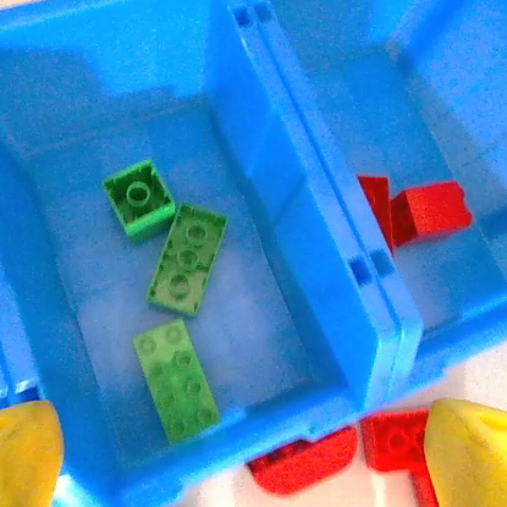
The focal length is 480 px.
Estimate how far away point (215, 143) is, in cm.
33.1
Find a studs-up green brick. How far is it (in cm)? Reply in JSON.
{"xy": [170, 364], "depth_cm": 27.3}
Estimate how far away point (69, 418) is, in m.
0.198
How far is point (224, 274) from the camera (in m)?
0.310
